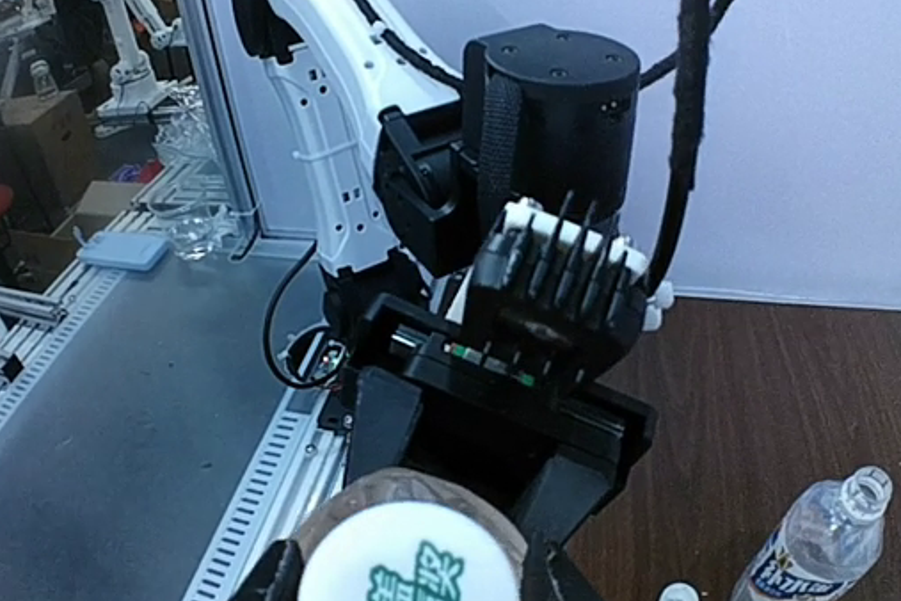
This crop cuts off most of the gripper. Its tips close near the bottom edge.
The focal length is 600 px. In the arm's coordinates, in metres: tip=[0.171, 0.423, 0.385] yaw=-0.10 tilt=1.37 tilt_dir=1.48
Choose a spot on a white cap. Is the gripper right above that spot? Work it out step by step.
White cap: pixel (409, 587)
Going straight down, the gripper lands at: (415, 573)
Error right in the picture ≈ 0.001 m
Error up in the picture ≈ -0.013 m
Picture right, in the arm's axes = (cos(yaw), sin(yaw)) = (cos(-0.10), sin(-0.10)) = (0.995, -0.100)
Picture up, in the arm's axes = (-sin(yaw), cos(yaw)) = (0.100, 0.995)
Move = error right · picture right + error up · picture up = 0.001 · (0.995, -0.100) + (-0.013) · (0.100, 0.995) = (0.000, -0.013) m
Goal = tip + move = (0.171, 0.423) + (0.000, -0.013) = (0.171, 0.410) m
Length of the move = √(0.000² + (-0.013)²) = 0.013 m
Lined up (within 0.02 m)? 0.013 < 0.02, so yes
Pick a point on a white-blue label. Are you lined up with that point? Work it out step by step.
White-blue label: pixel (784, 591)
Going straight down, the gripper lands at: (415, 573)
Error right in the picture ≈ 0.216 m
Error up in the picture ≈ 0.066 m, after correcting for the viewing angle (in raw pixels, the point is below the landing spot)
Picture right, in the arm's axes = (cos(yaw), sin(yaw)) = (cos(-0.10), sin(-0.10)) = (0.995, -0.100)
Picture up, in the arm's axes = (-sin(yaw), cos(yaw)) = (0.100, 0.995)
Move = error right · picture right + error up · picture up = 0.216 · (0.995, -0.100) + 0.066 · (0.100, 0.995) = (0.222, 0.044) m
Goal = tip + move = (0.171, 0.423) + (0.222, 0.044) = (0.393, 0.467) m
Length of the move = √(0.222² + 0.044²) = 0.226 m
Lined up (within 0.02 m)? 0.226 ≥ 0.02, so no
